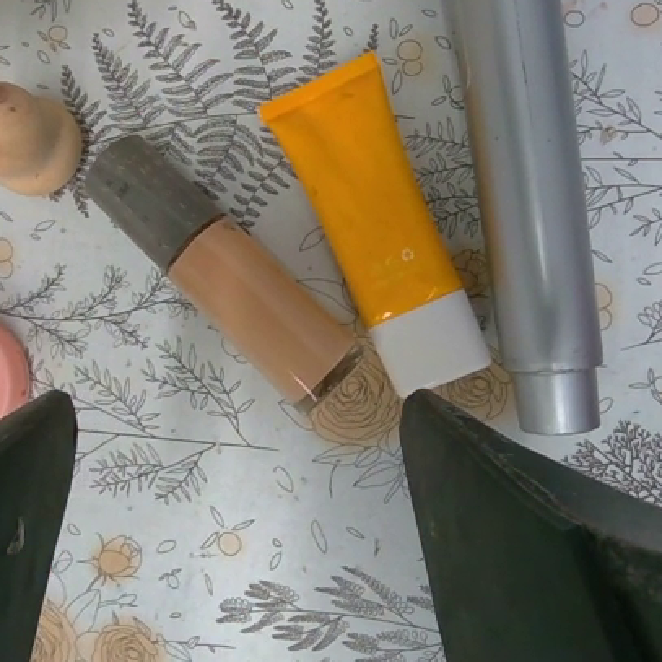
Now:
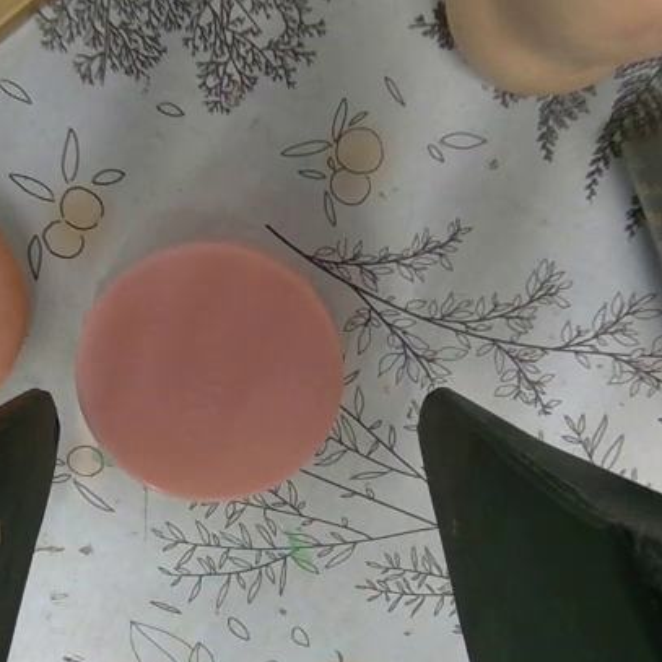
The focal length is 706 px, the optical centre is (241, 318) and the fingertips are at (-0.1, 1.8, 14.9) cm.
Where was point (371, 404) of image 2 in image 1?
[55, 375]
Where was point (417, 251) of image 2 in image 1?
[45, 287]
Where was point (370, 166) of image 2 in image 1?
[8, 255]
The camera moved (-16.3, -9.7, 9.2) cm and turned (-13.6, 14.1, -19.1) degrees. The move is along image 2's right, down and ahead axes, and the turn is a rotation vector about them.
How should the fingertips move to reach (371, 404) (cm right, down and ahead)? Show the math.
Match in image 1: (55, 375)
Lens distortion: small
With the camera's turn undone = (55, 375) rotated by (13.6, -14.1, 19.1) degrees = (-132, 101)
Shift in x = -132 - 371 = -503 px
Pixels from centre = -132 - 241 = -373 px
Depth = (focal length × move right - pixels from centre × move ahead) / shift = (706 × (-16.3) - (-373) × 9.2) / (-503) = (-11507.8 - (-3431.6)) / (-503) = -8076.2 / (-503) = 16.1 cm
Right of the camera = (x - centre x) × depth / focal length = (371 - 241) × 16.1 / 706 = 3.0 cm
Down from the camera = (y - centre y) × depth / focal length = (404 - 318) × 16.1 / 706 = 2.0 cm
Offset = (right, down, depth) - fingertips = (3.0, 2.0, 16.1) - (-0.1, 1.8, 14.9) = (3.1, 0.2, 1.2) cm
Is that point where the fingertips would close? maybe
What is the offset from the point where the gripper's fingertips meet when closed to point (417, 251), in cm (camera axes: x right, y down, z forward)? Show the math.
Match in image 1: (45, 287)
Lens distortion: small
With the camera's turn undone = (45, 287) rotated by (13.6, -14.1, 19.1) degrees = (-119, -3)
Shift in x = -119 - 417 = -536 px
Pixels from centre = -119 - 241 = -360 px
Depth = (focal length × move right - pixels from centre × move ahead) / shift = (706 × (-16.3) - (-360) × 9.2) / (-536) = (-11507.8 - (-3312)) / (-536) = -8195.8 / (-536) = 15.3 cm
Right of the camera = (x - centre x) × depth / focal length = (417 - 241) × 15.3 / 706 = 3.8 cm
Down from the camera = (y - centre y) × depth / focal length = (251 - 318) × 15.3 / 706 = -1.5 cm
Offset = (right, down, depth) - fingertips = (3.8, -1.5, 15.3) - (-0.1, 1.8, 14.9) = (3.9, -3.3, 0.4) cm
Is that point where the fingertips would close? no
